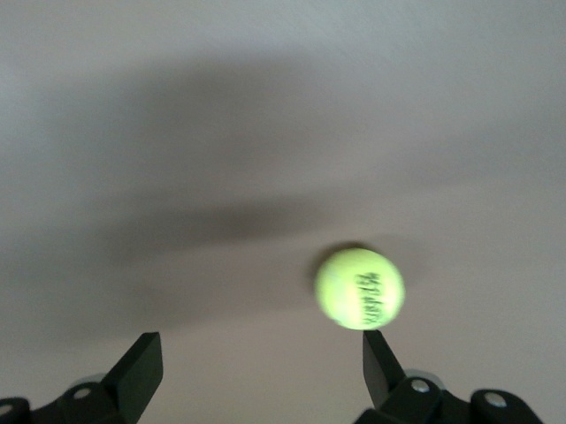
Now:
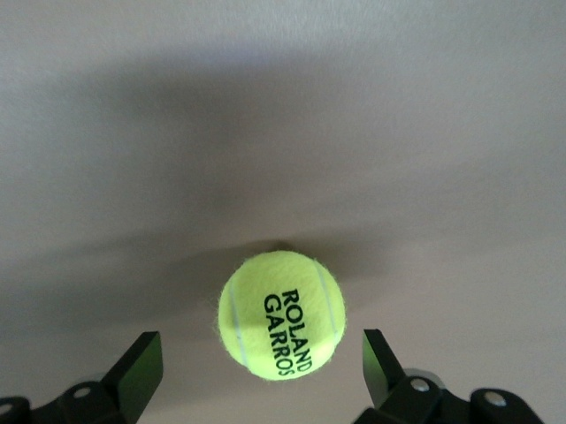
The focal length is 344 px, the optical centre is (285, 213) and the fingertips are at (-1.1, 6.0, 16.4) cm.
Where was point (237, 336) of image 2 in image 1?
[337, 300]
